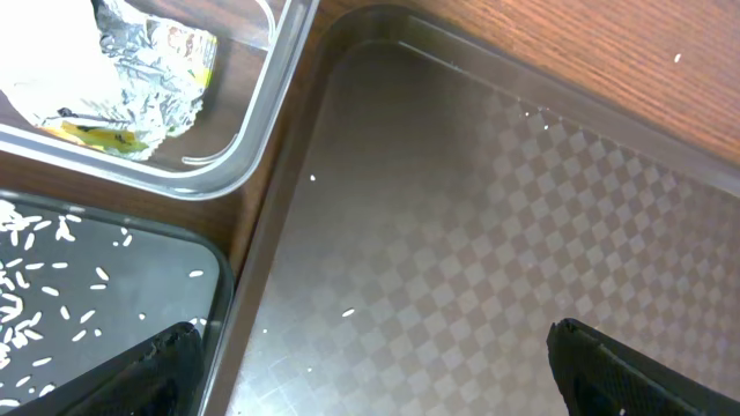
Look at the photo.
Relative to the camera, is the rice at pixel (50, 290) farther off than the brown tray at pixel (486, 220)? No
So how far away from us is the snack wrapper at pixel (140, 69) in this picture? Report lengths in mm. Depth: 166 millimetres.
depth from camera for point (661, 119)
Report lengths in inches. Looks like 11.1 inches.
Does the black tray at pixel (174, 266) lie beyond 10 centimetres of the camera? Yes
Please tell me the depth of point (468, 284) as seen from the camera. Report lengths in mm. 232 millimetres from the camera.
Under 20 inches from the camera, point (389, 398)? Yes
